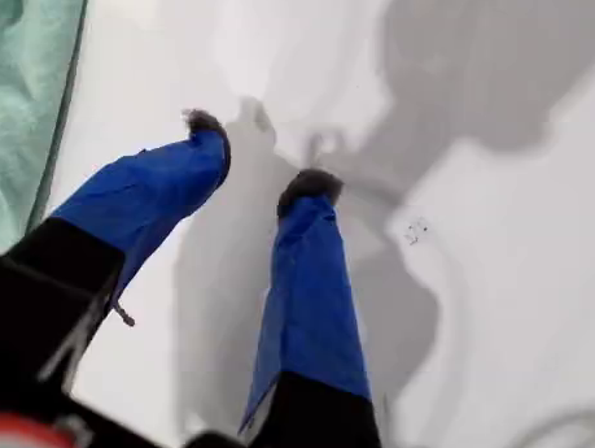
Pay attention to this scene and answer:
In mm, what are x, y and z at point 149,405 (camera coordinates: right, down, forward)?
(-61, 75, 260)

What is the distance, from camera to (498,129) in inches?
7.25

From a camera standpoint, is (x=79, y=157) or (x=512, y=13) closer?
(x=512, y=13)

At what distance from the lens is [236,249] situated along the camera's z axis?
22.7 cm

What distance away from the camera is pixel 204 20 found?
211 millimetres

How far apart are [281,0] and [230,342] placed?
0.121m

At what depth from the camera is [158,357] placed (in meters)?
0.252

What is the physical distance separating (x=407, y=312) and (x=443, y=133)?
5.8 cm

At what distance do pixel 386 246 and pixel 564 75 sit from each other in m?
0.070

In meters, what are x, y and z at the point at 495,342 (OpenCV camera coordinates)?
(0.061, 0.036, 0.196)

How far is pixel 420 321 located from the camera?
0.670ft

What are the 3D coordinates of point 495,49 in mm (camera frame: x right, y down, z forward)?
(55, -48, 181)

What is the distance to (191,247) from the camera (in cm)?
23.5

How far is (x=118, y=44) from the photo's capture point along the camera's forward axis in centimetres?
22.6

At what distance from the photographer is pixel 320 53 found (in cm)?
19.9

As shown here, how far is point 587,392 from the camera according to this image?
189 mm

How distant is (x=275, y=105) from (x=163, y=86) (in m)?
0.043

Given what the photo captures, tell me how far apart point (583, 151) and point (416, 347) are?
77 millimetres
